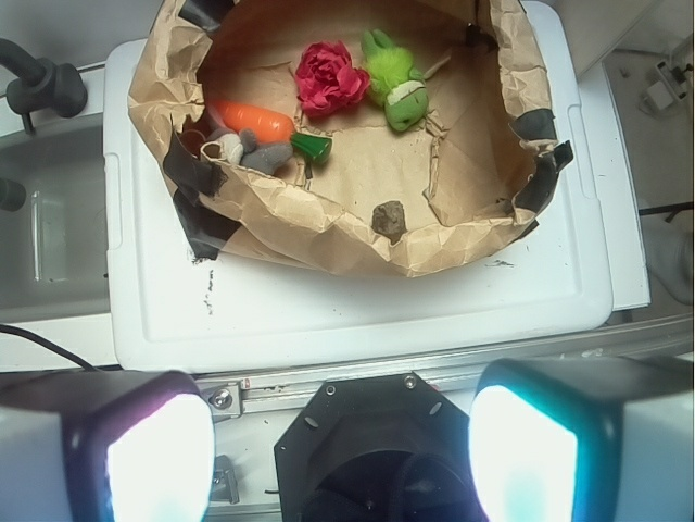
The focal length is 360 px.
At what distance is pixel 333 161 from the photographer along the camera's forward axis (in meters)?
0.303

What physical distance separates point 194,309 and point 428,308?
0.659 feet

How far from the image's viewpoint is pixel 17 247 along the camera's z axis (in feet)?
1.143

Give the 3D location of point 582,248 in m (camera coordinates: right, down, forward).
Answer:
(0.223, -0.016, 0.305)

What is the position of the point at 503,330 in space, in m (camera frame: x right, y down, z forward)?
(0.148, 0.055, 0.303)

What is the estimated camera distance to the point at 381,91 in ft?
0.940

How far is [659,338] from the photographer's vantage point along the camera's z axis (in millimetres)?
310

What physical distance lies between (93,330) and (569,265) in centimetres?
44.2

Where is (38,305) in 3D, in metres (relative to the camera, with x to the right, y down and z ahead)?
(-0.297, 0.039, 0.344)

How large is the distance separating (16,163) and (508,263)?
1.664 feet

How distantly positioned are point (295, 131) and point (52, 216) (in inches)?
10.70

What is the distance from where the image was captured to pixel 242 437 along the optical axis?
31.1 cm

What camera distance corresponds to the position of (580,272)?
0.304 metres

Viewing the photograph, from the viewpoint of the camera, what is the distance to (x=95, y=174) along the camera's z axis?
35.4cm

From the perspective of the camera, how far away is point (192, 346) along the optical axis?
0.304 metres

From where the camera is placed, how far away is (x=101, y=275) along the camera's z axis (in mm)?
346

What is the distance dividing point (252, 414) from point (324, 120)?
10.40 inches

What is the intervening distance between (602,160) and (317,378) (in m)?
0.324
